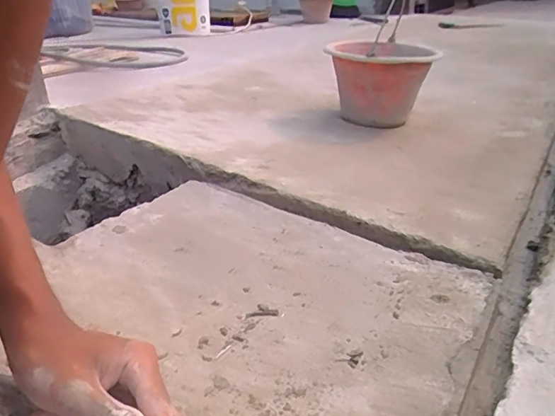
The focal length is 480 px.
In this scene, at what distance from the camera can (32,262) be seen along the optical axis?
35.5cm

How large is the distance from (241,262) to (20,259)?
28.7cm

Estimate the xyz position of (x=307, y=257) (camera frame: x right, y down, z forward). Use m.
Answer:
(0.038, 0.064, 0.613)

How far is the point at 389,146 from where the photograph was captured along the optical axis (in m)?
0.98

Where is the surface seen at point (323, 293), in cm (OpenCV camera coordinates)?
(5.3, 9.8, 54.9)

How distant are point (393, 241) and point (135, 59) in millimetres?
1410

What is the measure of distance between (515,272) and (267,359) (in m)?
0.40

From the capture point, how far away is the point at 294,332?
48.8 cm

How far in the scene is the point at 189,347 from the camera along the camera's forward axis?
46.6cm

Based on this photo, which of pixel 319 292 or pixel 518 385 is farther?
pixel 319 292

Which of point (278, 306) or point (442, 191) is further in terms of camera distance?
point (442, 191)

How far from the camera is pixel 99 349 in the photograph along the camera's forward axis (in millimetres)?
312

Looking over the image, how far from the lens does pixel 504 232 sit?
27.23 inches

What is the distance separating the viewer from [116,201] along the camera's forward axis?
1.09 m

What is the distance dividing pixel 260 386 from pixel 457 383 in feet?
0.58

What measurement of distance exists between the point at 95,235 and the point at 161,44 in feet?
4.65

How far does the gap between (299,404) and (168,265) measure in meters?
0.25

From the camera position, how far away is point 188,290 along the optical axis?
54.8cm

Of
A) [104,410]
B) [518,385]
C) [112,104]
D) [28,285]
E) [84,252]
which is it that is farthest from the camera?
[112,104]

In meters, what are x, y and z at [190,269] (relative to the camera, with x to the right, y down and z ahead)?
(-0.105, 0.075, 0.583)

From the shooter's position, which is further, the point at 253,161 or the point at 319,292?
the point at 253,161

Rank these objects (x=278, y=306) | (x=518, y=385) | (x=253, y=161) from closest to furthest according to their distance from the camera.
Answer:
1. (x=518, y=385)
2. (x=278, y=306)
3. (x=253, y=161)

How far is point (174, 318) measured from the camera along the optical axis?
499 mm
